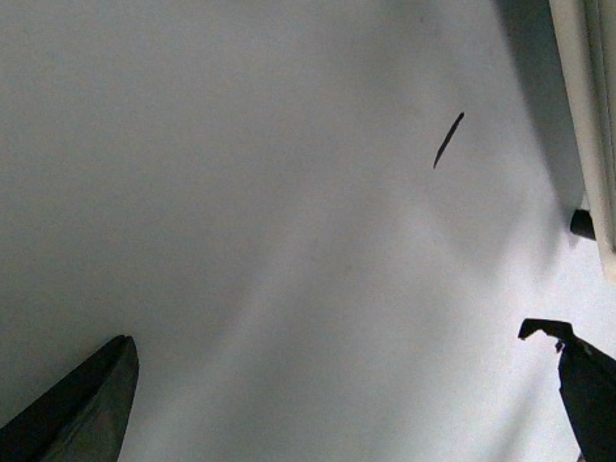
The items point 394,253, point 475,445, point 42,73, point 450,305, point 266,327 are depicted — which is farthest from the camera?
point 475,445

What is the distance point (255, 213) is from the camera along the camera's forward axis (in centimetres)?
11.6

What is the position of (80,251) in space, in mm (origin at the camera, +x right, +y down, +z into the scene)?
(-39, 4, 87)

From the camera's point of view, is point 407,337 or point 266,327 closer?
point 266,327

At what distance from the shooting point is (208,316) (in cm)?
11.3

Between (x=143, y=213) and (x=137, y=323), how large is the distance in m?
0.022

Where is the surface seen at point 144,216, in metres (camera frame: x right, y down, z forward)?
(-0.030, -0.003, 0.095)

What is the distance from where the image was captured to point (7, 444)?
0.222 ft

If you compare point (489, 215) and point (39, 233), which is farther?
point (489, 215)

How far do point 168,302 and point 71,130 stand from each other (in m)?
0.039

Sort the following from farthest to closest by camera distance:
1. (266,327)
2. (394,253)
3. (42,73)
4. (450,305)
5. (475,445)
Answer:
(475,445), (450,305), (394,253), (266,327), (42,73)

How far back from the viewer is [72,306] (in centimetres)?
8.9

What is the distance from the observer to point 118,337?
9.1cm

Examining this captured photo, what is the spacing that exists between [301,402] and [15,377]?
84 millimetres

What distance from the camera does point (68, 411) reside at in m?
0.074

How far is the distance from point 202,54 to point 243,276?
0.161ft

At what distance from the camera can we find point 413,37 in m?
0.144

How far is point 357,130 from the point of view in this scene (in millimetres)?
136

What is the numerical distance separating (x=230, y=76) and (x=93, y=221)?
0.125ft

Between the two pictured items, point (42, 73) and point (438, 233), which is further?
point (438, 233)

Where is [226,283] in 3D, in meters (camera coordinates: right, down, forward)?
(-0.018, 0.012, 0.115)

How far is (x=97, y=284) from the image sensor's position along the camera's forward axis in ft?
0.299

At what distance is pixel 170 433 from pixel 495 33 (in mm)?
161
